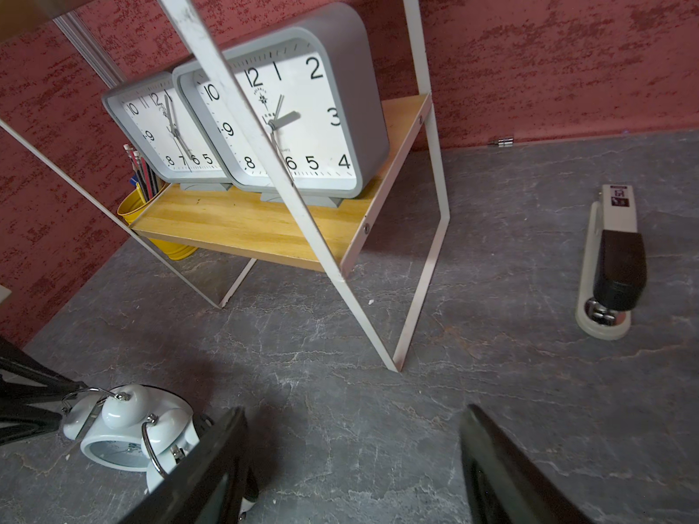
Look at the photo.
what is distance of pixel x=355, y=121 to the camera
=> About 17.3 centimetres.
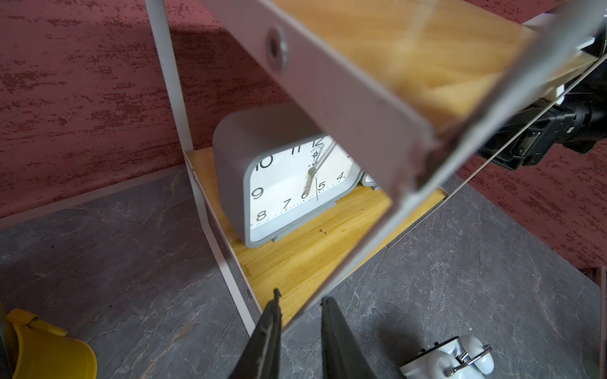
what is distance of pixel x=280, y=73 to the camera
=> About 6.4 centimetres.
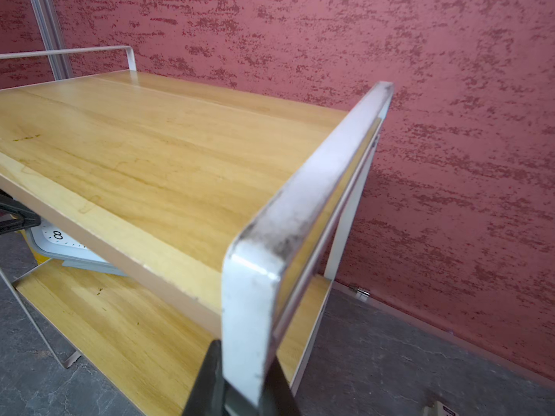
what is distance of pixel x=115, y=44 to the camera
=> About 50.9 centimetres.
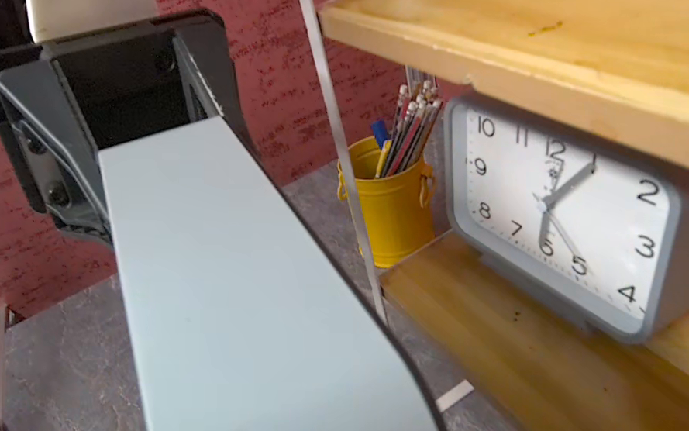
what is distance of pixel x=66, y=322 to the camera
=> About 66.1 centimetres.
